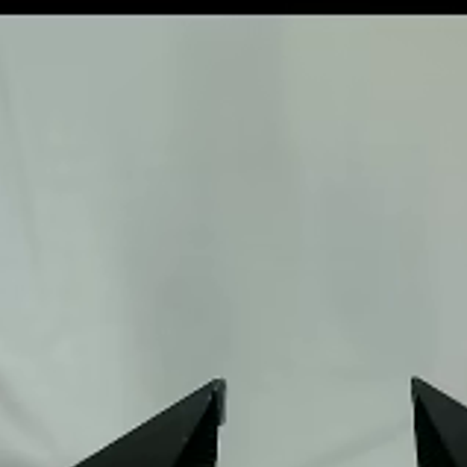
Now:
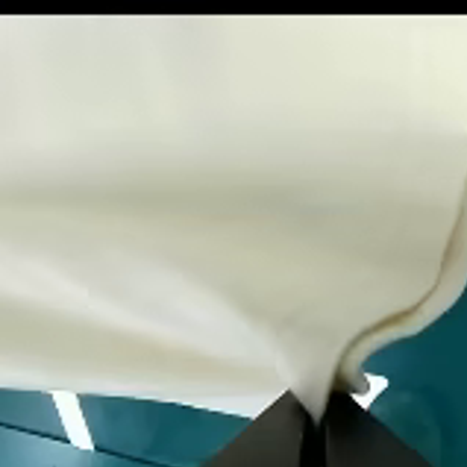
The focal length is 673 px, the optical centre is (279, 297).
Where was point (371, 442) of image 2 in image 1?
on the gripper
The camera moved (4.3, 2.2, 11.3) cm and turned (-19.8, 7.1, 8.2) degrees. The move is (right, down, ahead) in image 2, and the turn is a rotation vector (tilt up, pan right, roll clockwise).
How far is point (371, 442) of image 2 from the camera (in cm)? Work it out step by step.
Match in image 1: it moves with the camera, so can't triangulate
Depth by eye ~ 12.9 cm
